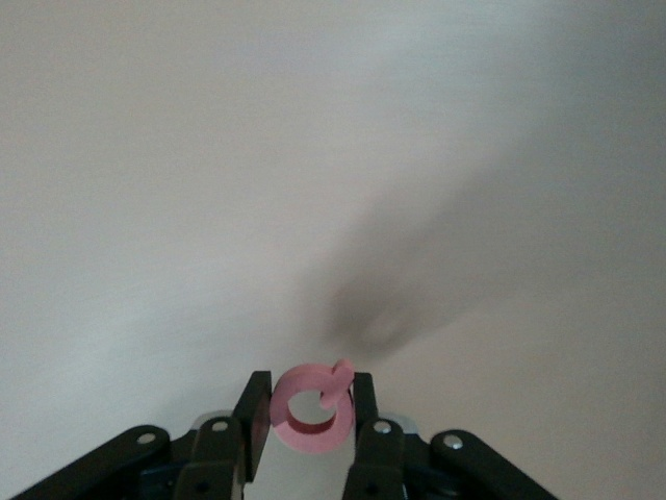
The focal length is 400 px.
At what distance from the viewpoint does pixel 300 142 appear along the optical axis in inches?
7.28

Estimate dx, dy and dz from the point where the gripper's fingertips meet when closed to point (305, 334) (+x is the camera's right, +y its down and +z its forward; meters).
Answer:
(-0.005, -0.023, 0.034)

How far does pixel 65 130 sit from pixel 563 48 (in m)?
0.230

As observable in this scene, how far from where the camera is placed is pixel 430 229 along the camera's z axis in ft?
0.620

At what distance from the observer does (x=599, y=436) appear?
0.200 meters

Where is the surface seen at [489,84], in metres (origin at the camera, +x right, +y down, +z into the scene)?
(0.068, -0.075, 0.178)

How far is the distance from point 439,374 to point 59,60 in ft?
0.763

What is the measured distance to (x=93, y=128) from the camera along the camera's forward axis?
18.8cm

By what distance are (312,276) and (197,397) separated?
8.7 cm

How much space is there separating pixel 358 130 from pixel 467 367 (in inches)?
4.93

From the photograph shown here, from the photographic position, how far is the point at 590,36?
0.570 ft

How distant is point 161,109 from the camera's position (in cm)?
18.5

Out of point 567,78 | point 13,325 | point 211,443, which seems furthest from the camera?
point 13,325

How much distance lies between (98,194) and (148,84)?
2.25 inches

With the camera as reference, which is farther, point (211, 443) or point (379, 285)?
point (379, 285)

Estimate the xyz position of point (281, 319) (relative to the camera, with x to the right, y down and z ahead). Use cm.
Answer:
(-2.7, 3.2, 19.8)

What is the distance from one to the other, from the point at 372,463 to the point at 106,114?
0.187 m

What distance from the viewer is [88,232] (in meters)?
0.196

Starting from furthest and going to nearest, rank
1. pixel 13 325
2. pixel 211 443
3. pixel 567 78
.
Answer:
pixel 13 325, pixel 567 78, pixel 211 443

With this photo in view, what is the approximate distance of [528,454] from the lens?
0.203 meters

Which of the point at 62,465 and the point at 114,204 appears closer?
the point at 114,204

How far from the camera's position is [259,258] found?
0.194 m

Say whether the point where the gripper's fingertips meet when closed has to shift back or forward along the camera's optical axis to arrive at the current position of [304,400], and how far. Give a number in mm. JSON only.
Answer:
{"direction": "forward", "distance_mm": 39}

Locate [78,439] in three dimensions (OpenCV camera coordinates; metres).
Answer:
(-0.137, 0.098, 0.212)

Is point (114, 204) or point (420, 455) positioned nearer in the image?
point (420, 455)

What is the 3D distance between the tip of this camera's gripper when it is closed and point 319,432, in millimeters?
15

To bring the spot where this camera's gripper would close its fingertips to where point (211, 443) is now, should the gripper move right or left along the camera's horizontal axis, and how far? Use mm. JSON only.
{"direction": "left", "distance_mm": 23}
